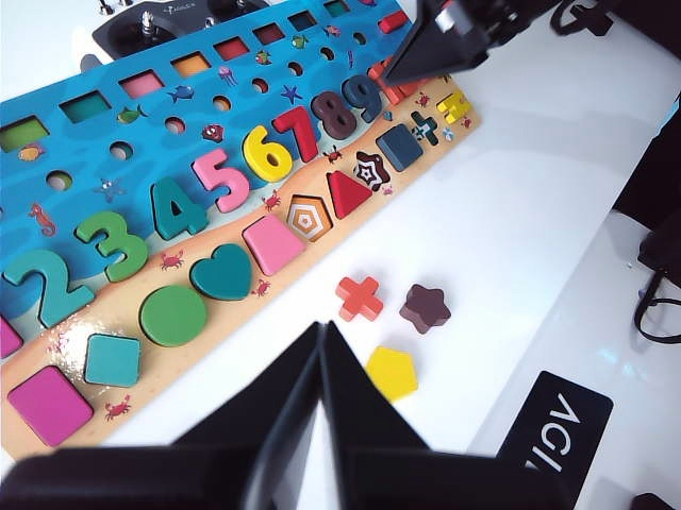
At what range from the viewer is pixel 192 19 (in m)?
0.398

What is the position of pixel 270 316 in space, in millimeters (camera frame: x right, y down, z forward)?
(-56, 43, 343)

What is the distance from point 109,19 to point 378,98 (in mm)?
227

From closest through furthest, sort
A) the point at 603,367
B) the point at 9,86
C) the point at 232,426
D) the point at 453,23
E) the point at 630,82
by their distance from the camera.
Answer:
the point at 232,426, the point at 453,23, the point at 9,86, the point at 603,367, the point at 630,82

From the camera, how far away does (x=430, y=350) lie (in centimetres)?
37.5

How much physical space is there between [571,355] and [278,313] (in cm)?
27.0

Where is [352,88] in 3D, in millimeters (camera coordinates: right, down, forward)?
(3, -145, 417)

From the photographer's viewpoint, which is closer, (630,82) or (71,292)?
(71,292)

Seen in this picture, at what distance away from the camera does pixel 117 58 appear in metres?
0.367

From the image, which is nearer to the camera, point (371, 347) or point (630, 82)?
point (371, 347)

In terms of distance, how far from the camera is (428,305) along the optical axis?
1.219 ft

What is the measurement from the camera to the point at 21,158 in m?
0.307

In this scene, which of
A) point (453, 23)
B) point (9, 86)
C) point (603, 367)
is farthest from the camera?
point (603, 367)

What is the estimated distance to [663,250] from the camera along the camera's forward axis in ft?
1.640

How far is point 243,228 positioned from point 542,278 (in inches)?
10.54

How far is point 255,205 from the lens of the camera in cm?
36.4

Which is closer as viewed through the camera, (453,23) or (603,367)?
(453,23)

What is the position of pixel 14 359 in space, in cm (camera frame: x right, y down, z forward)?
(-19.2, 5.9, 27.8)

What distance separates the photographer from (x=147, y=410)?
0.300m

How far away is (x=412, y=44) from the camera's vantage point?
0.299 metres

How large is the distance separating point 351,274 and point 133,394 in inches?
6.68

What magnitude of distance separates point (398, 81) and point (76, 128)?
0.217 metres

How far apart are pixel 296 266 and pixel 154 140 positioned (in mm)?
134
